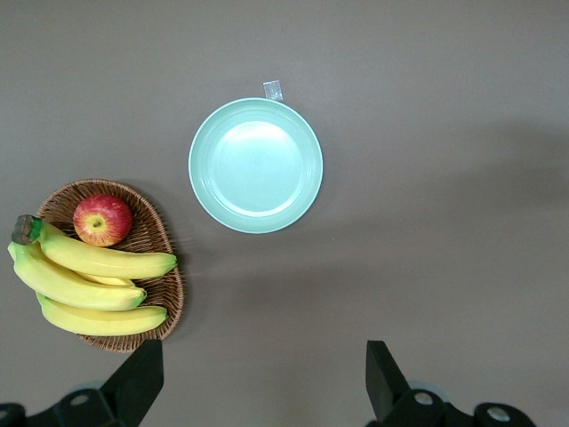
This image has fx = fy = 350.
The side of the gripper that the woven wicker basket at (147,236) is on is the left.
Lining up the fingers on the round shallow plate at (255,155) means moving them 1 in to the left and 5 in up.
To be level with the red apple, the gripper must still advance 12 in.
Judging by the wrist camera, the tool tip reaches alignment with the red apple by moving up.
Moving straight along its axis, the tool tip reaches the level of the round shallow plate at (255,155) after 14 in.
For the fingers to line up with the red apple, the hand should shift 10 in to the left.
